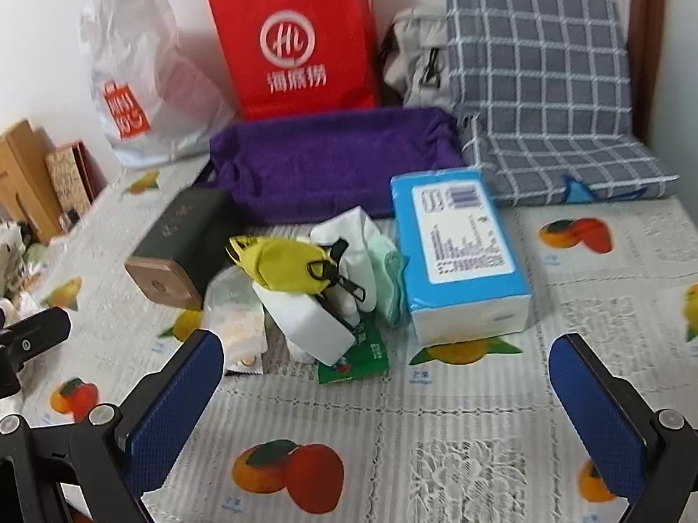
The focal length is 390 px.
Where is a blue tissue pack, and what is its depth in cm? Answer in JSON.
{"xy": [466, 288], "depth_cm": 26.6}
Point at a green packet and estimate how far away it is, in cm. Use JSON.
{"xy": [366, 358], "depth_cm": 28.5}
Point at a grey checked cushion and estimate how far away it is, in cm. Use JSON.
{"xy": [536, 65], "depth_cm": 45.7}
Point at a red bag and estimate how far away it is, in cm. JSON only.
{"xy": [297, 26], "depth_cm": 49.4}
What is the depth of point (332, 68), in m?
0.537
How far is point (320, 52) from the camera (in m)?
0.520
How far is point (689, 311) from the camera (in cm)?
27.4
